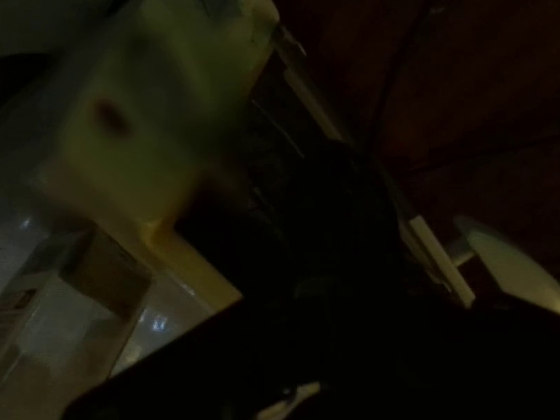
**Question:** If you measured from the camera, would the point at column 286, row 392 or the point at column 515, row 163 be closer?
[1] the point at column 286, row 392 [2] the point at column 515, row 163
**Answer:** 1

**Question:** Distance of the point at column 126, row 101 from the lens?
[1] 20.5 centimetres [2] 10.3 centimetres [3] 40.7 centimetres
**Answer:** 1

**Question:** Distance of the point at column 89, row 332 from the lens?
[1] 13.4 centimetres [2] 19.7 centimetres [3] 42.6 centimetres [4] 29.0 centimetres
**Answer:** 2

